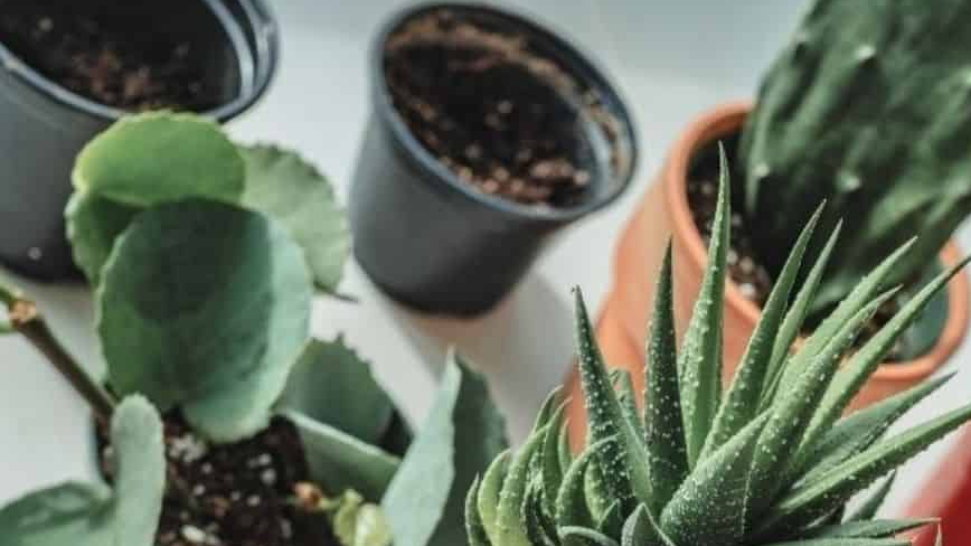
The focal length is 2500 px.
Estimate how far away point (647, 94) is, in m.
0.962
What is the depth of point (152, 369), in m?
0.716
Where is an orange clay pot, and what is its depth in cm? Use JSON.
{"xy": [690, 274], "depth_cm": 77.1}
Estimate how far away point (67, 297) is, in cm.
81.6
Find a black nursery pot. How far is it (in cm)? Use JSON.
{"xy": [456, 214], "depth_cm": 81.8}
